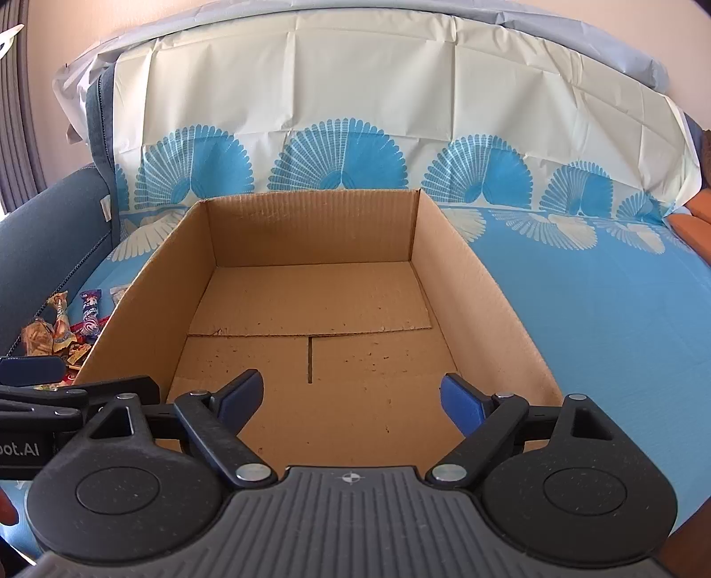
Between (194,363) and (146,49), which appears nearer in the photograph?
(194,363)

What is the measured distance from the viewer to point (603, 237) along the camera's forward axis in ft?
1.988

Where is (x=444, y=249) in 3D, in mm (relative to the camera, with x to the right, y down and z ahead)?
(95, -50, 330)

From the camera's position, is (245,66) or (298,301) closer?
(298,301)

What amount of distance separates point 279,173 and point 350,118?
17.7cm

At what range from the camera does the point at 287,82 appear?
1.756ft

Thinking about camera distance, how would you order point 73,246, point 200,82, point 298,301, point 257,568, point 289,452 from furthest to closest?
1. point 200,82
2. point 73,246
3. point 298,301
4. point 289,452
5. point 257,568

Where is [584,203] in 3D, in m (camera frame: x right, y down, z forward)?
(0.605, -0.246, 0.684)

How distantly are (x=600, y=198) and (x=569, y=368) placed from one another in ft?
2.108

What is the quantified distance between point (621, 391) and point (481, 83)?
628 mm

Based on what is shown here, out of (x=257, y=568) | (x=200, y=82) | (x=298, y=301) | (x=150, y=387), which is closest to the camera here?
(x=257, y=568)

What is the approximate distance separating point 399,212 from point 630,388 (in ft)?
1.242

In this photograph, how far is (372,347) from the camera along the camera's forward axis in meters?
0.330

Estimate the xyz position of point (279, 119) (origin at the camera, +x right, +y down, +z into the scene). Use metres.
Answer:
(-0.140, -0.343, 0.565)

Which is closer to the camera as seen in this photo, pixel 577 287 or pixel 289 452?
pixel 289 452

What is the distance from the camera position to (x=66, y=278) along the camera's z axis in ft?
1.375

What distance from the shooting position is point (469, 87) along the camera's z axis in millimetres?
562

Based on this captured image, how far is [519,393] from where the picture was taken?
189 mm

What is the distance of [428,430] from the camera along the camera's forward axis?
10.08 inches

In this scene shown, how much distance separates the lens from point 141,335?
243mm

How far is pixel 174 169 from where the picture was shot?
0.560 m

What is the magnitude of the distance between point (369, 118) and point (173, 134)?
39.4cm

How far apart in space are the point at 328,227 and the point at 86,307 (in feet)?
1.232
